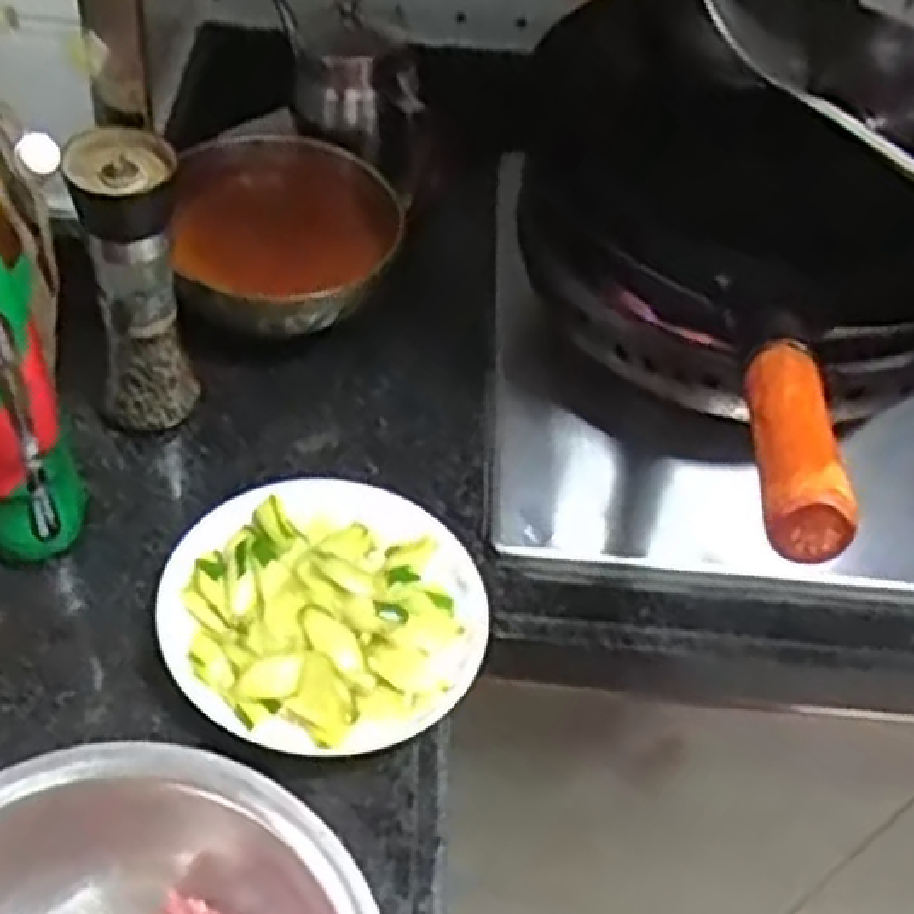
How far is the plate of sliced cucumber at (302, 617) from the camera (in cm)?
64.0
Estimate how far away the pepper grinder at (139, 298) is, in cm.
67.4
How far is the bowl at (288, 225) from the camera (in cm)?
78.9
